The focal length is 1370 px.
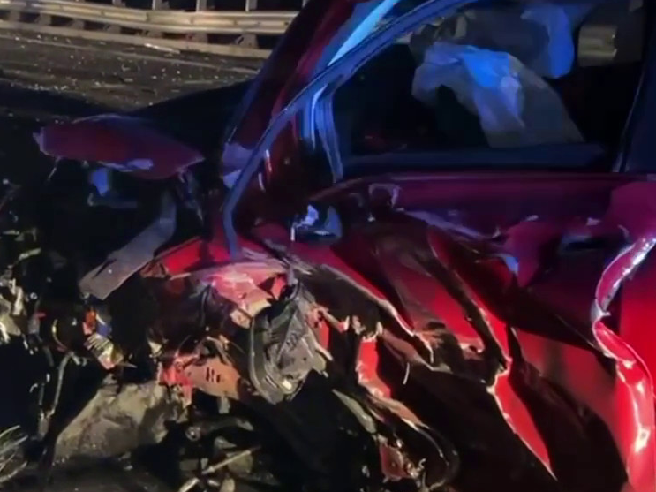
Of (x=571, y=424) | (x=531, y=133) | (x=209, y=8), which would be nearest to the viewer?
(x=571, y=424)

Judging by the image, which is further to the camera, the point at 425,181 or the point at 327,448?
the point at 327,448

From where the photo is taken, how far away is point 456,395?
10.4 feet

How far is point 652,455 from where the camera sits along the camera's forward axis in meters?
2.84

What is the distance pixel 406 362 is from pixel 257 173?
60 cm

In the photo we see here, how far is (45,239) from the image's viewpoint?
4.19m

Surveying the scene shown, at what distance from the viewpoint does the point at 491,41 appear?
381cm

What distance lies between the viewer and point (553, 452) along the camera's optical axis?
2.99 metres

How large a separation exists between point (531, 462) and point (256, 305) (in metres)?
0.81

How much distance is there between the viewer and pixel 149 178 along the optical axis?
12.3ft

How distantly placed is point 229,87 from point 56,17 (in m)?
16.7

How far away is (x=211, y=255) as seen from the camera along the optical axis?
11.4 feet

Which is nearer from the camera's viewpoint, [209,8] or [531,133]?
[531,133]

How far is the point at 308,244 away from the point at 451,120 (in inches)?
25.1

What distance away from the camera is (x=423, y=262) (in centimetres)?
306

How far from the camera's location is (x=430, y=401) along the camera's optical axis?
10.6 ft

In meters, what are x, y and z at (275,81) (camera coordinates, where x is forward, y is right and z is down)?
(3.58, -0.14, -0.43)

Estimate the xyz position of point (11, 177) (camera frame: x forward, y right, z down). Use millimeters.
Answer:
(7891, -1845, -400)

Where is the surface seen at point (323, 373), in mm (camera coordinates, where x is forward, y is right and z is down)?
(3408, -12, 313)

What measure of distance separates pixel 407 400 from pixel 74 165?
63.5 inches

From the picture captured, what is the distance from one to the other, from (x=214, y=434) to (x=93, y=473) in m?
0.44

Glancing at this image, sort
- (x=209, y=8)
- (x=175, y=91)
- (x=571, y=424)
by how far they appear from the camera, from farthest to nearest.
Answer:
(x=209, y=8), (x=175, y=91), (x=571, y=424)

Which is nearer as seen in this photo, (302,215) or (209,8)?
(302,215)
